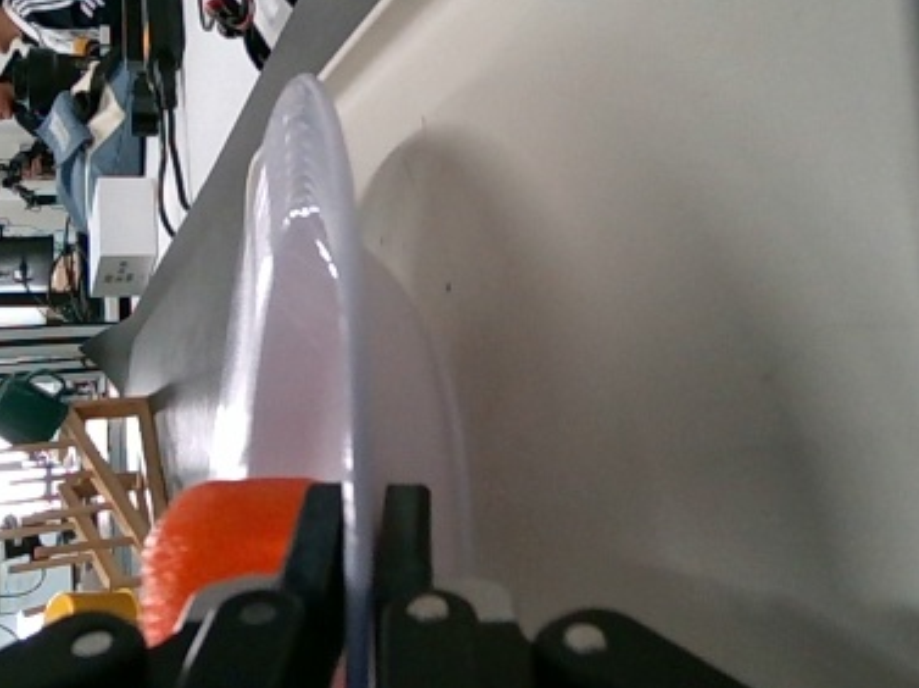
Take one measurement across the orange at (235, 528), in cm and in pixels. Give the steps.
Physical size ≈ 4.0 cm
Opposite edges: (141, 585), (308, 484)
Apparent size = sqrt((308 - 141)^2 + (585 - 484)^2) = 195 px
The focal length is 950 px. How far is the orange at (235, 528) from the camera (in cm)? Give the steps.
Depth = focal length * physical size / apparent size = 950 * 4.0 / 195 = 19.5 cm
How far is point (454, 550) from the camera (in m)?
0.164
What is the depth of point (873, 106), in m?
0.120
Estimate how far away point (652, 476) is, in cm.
16.5
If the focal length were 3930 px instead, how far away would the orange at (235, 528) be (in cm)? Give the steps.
Depth = focal length * physical size / apparent size = 3930 * 4.0 / 195 = 80.6 cm
